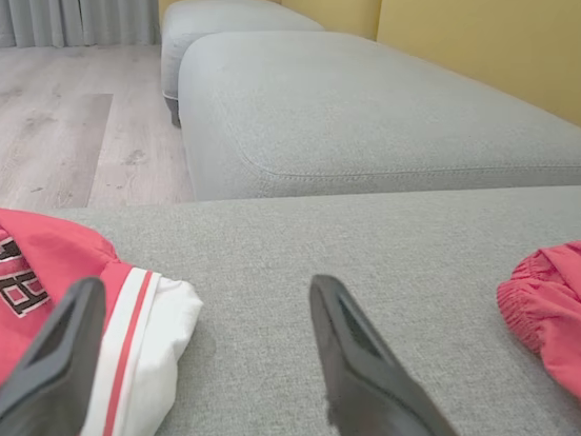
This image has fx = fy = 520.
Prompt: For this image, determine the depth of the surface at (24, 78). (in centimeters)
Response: 253.4 cm, roughly.

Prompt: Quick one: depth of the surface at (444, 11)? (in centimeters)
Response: The depth is 133.7 cm.

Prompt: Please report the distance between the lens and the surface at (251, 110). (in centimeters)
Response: Approximately 83.8 cm.

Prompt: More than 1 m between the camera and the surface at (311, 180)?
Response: No

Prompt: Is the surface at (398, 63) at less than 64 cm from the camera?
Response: No

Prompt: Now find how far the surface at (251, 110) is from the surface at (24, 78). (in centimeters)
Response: It's about 221.3 cm.

